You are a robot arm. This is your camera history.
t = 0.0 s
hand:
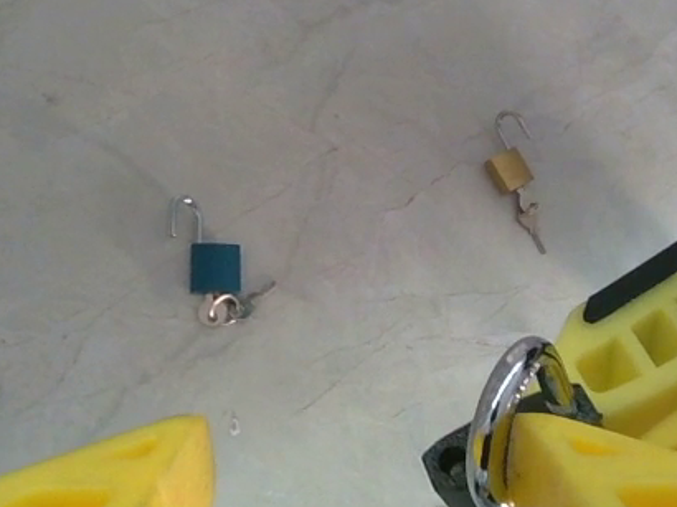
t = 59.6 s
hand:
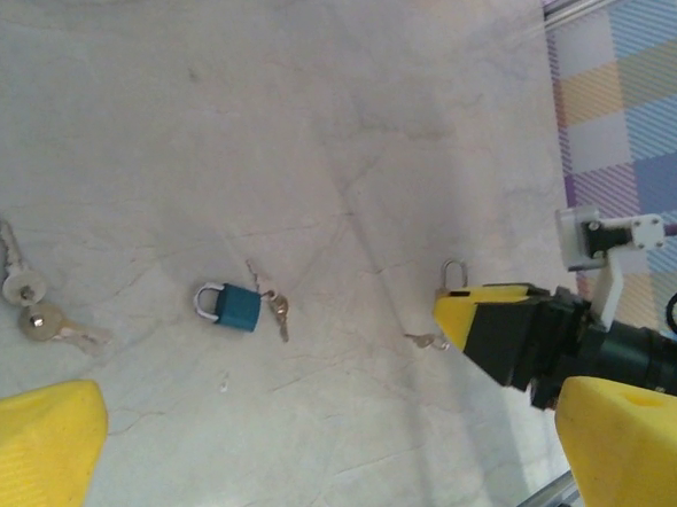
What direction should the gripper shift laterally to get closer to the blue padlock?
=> left
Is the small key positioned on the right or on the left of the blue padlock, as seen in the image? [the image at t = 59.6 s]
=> left
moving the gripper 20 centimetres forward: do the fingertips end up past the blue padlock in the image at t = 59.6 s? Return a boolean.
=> true
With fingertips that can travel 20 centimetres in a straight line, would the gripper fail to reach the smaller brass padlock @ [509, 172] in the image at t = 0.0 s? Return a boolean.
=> true
